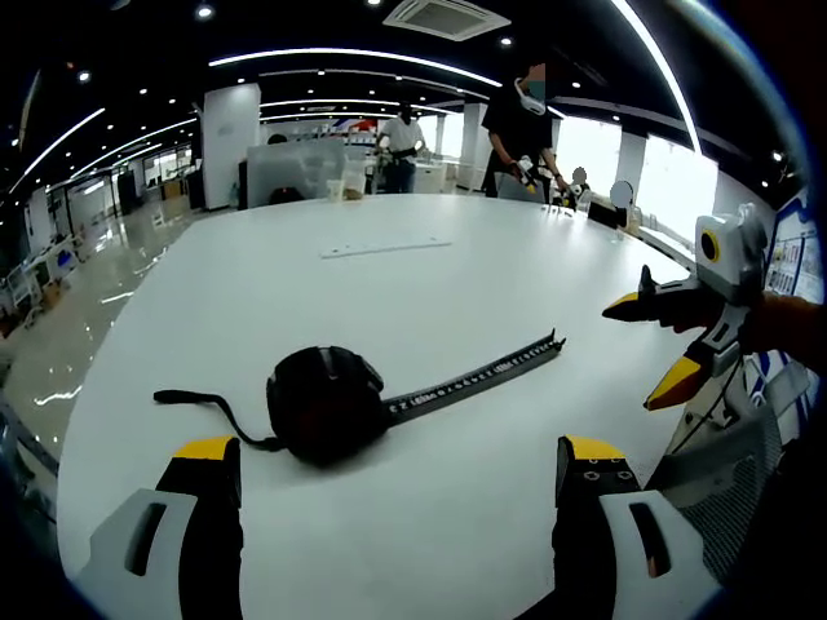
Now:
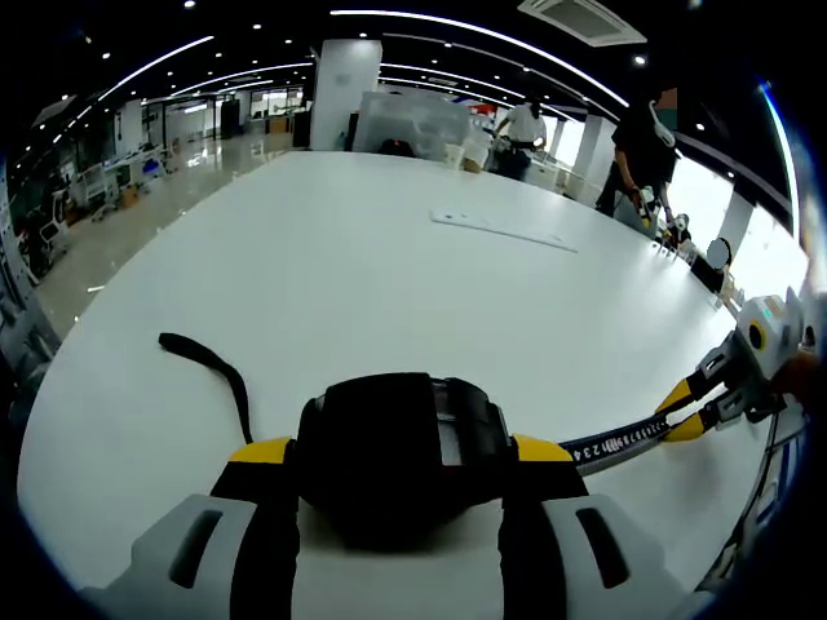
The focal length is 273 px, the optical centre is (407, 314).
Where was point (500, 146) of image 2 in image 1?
[383, 161]
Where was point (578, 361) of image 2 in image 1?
[453, 326]
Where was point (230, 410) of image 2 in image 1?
[225, 424]
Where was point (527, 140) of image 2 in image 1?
[407, 147]
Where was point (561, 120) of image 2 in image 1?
[441, 117]
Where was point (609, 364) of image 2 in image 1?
[484, 321]
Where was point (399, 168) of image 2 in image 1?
[290, 215]
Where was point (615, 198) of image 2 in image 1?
[496, 179]
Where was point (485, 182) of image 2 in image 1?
[368, 206]
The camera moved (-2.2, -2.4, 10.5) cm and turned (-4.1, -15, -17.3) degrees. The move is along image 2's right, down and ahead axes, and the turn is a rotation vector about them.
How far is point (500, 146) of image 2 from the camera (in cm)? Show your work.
Same point in image 1: (383, 161)
Lens distortion: too large to triangulate
Estimated depth ≈ 231.8 cm
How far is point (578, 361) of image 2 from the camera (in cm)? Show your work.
Same point in image 1: (453, 326)
Lens distortion: too large to triangulate
Estimated depth ≈ 23.4 cm
